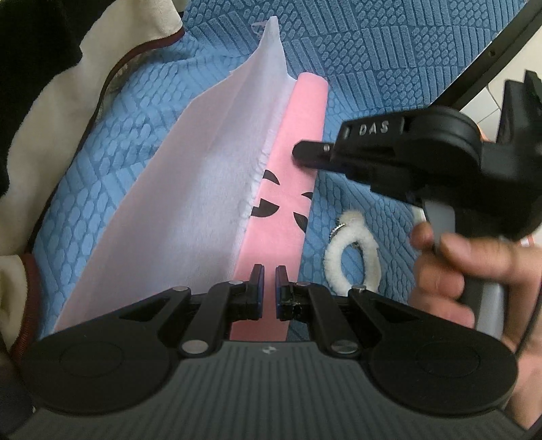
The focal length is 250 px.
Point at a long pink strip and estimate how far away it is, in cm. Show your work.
Position in the image: (291, 142)
Edges: (254, 203), (309, 213)
Span in the image = √((309 − 254)² + (213 − 203)²) = 56 px
Physical span ≈ 4.2 cm
Distance = focal length × physical span ÷ span in the image = 250 × 4.2 ÷ 56 = 18.8 cm
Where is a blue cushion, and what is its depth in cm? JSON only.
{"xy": [389, 68], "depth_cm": 27.1}
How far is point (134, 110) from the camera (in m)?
0.180
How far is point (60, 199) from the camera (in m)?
0.131
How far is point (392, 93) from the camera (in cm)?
29.8
